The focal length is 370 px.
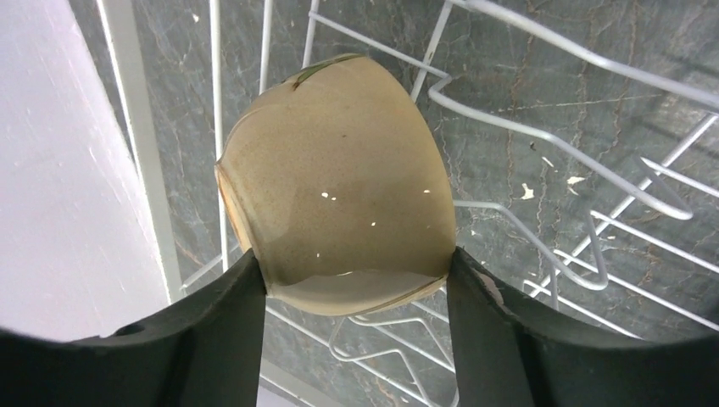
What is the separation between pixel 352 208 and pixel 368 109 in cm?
3.2

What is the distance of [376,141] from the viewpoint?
4.57 inches

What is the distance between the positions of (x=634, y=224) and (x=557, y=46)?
0.345ft

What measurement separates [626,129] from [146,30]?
0.30 meters

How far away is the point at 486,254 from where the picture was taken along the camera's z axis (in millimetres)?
244

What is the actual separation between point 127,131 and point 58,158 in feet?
0.20

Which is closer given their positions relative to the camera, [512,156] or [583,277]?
[512,156]

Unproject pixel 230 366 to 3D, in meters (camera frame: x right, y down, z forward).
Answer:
(-0.033, 0.039, 0.088)

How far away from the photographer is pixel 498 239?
23.6 centimetres

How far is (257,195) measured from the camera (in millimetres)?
119

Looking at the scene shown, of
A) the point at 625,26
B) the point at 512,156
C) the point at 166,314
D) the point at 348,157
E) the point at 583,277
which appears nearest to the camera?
the point at 166,314

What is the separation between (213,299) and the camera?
8.9cm

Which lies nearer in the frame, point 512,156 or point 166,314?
point 166,314

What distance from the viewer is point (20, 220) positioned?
1.029ft

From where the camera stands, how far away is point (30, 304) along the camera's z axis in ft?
1.13

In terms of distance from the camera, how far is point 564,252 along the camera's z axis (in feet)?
0.73

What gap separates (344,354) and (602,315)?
0.27 m

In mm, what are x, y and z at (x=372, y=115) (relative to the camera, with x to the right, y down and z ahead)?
(2, -28, 117)

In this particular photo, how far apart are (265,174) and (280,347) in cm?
41.2

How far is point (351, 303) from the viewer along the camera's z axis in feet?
0.42

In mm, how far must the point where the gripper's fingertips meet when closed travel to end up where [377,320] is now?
217

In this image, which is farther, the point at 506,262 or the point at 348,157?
the point at 506,262

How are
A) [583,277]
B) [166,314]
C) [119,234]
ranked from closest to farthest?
[166,314], [583,277], [119,234]

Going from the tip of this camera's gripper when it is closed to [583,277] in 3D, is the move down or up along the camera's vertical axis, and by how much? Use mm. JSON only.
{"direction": "down", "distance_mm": 27}

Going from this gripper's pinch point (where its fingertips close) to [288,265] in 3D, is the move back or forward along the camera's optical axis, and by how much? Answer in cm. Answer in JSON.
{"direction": "back", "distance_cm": 2.8}

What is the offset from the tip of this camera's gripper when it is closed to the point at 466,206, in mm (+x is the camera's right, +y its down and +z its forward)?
(66, -17, 82)

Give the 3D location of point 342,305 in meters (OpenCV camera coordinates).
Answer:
(-0.008, 0.035, 0.128)
